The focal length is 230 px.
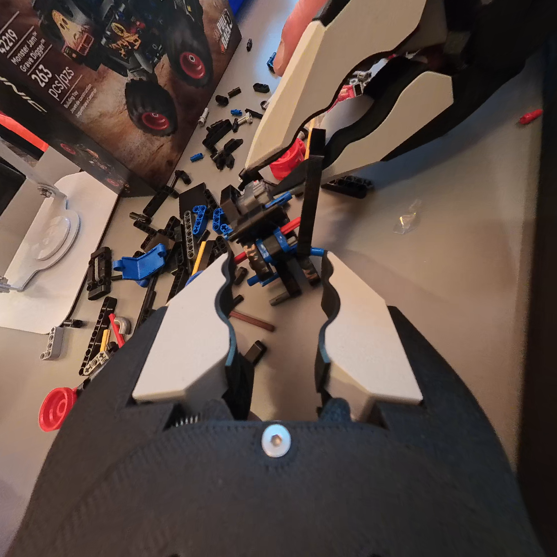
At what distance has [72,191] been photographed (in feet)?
1.083

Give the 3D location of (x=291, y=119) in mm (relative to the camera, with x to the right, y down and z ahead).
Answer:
(6, -73, 107)

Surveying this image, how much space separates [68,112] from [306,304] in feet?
0.777

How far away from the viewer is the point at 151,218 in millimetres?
256

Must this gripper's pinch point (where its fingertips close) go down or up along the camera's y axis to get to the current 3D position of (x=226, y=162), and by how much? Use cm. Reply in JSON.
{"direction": "up", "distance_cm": 10.0}

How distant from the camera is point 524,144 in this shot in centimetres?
15.0

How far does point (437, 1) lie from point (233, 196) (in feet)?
0.408

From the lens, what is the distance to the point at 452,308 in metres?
0.134

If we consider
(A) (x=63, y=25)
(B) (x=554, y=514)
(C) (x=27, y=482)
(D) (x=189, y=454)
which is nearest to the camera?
(D) (x=189, y=454)

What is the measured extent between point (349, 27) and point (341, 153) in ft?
0.151

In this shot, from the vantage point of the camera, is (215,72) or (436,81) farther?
(215,72)

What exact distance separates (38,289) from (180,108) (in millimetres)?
269

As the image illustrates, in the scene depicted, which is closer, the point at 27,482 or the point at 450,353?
the point at 450,353

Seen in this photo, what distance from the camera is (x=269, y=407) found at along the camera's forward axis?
149 millimetres

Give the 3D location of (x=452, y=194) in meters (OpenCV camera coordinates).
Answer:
(0.116, -0.056, 0.155)

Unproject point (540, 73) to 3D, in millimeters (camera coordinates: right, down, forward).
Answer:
(182, -142, 162)

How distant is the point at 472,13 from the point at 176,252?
0.227 m

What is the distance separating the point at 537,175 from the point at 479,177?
2.8cm

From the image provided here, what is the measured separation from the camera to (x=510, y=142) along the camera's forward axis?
15.4cm

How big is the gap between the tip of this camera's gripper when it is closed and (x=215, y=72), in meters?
0.294

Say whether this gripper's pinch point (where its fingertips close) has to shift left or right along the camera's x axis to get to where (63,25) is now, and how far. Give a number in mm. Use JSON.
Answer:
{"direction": "left", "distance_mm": 156}

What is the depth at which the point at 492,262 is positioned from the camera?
0.134 meters

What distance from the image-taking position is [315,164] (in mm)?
119

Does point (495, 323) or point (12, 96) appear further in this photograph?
point (12, 96)

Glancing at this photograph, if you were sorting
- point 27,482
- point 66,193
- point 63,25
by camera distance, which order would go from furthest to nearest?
point 66,193, point 27,482, point 63,25

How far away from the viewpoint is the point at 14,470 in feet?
0.658

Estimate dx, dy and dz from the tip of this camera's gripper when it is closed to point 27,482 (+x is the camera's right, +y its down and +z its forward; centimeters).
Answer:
(-20.6, 18.3, 4.0)
